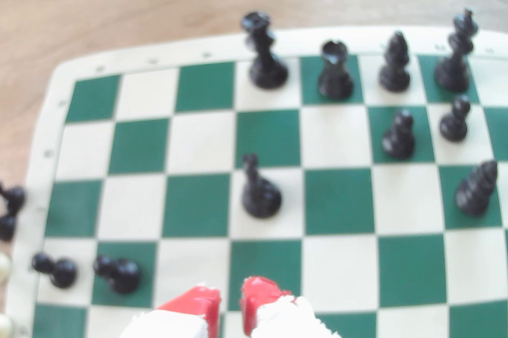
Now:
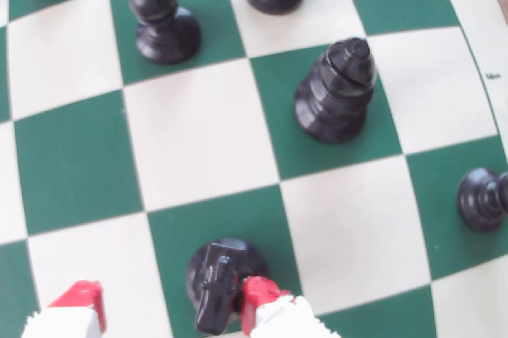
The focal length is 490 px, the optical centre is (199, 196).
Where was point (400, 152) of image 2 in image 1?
[501, 226]
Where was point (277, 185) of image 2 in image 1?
[442, 233]
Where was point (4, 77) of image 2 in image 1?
[297, 141]
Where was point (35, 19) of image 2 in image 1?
[319, 110]
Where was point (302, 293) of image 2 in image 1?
[445, 290]
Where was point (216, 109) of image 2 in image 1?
[418, 188]
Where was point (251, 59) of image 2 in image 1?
[438, 166]
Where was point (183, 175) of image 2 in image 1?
[397, 219]
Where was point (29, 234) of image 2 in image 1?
[304, 235]
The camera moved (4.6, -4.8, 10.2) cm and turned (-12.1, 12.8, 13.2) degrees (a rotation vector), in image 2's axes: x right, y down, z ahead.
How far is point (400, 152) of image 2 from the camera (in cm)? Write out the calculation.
Match in image 1: (501, 226)
Lens distortion: too large to triangulate
Estimated depth ≈ 12.5 cm
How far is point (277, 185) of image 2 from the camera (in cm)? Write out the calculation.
Match in image 1: (442, 233)
Lens distortion: too large to triangulate
Estimated depth ≈ 12.8 cm
